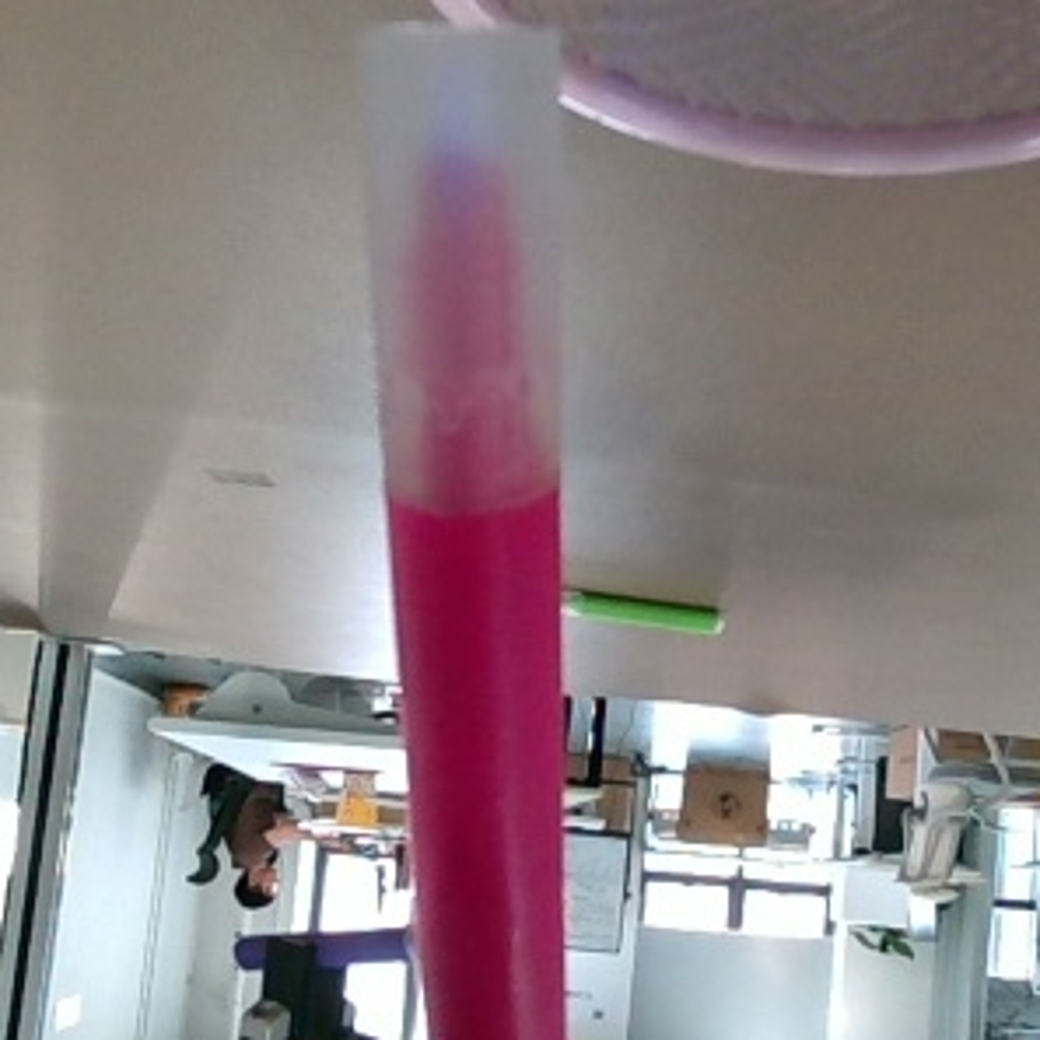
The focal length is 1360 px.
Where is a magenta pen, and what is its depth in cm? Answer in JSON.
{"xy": [467, 705], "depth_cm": 12.5}
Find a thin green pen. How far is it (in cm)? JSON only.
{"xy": [642, 611], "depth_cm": 85.3}
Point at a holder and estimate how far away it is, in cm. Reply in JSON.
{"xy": [905, 40], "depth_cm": 15.3}
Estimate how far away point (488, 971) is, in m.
0.135
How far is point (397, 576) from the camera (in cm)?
12.5
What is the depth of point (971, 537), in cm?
63.7
